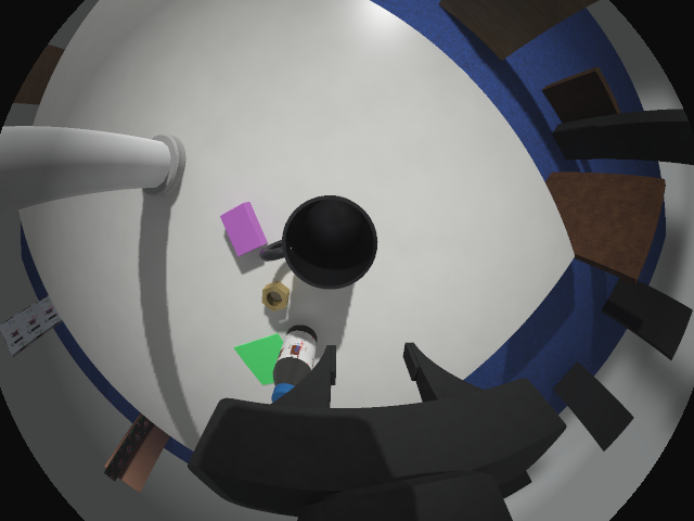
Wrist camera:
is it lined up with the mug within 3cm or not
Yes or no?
No.
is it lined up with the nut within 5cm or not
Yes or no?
No.
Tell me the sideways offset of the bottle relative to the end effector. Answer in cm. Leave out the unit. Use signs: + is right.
-6.9
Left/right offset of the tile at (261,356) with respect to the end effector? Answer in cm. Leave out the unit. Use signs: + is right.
-14.1
